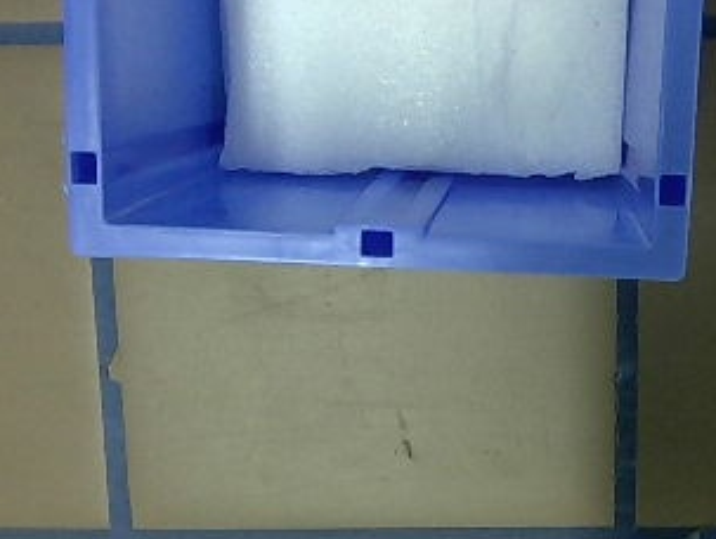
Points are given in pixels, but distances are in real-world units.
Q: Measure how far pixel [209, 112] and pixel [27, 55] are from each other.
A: About 103 mm
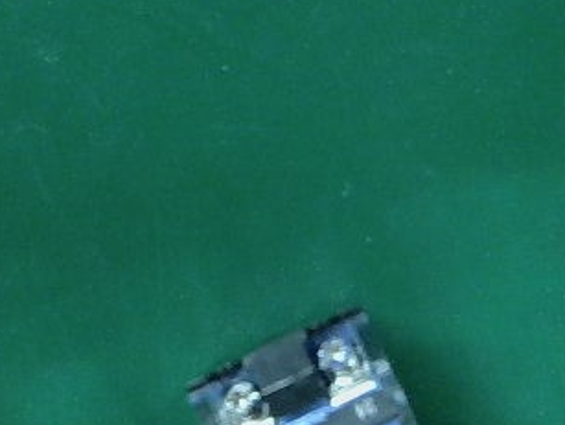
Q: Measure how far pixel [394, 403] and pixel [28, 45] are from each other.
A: About 89 mm
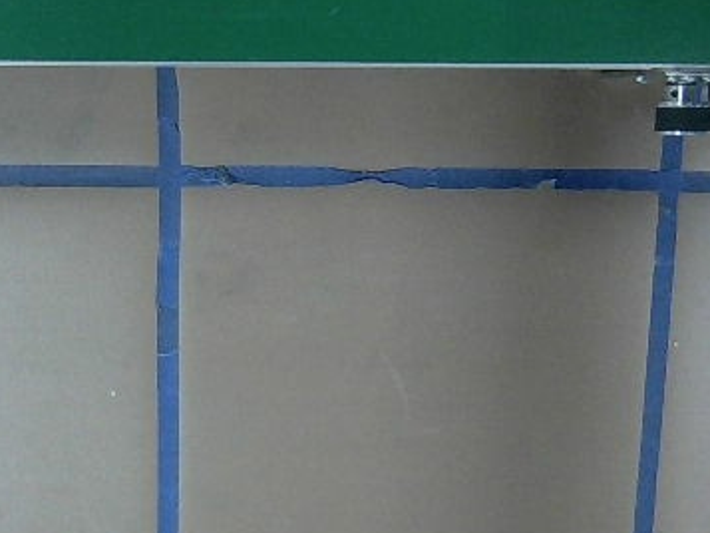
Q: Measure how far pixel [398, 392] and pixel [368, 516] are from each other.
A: About 63 mm
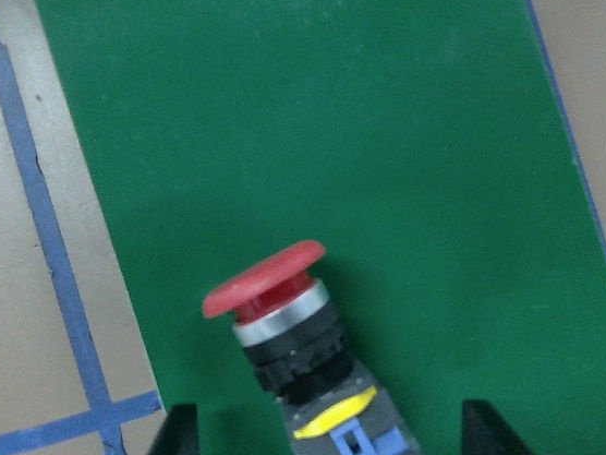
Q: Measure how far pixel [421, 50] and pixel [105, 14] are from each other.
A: About 101 mm
